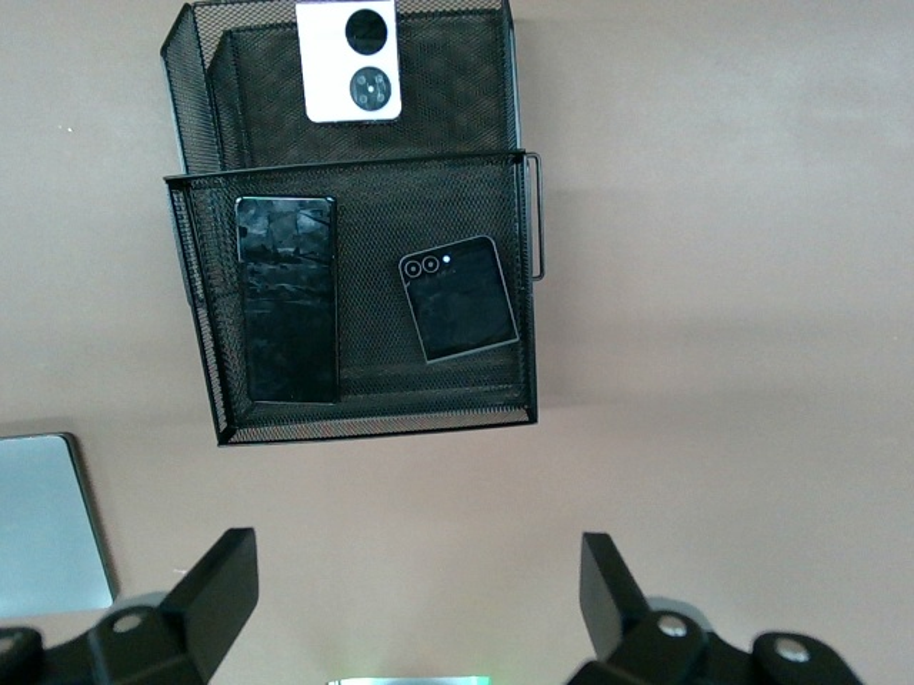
To aim the arm at the phone at (287, 234), jog it 4.3 inches to the left and 4.4 inches up.
The forward distance from the fingertips along the gripper's axis to the phone at (287, 234) is 9.6 inches.
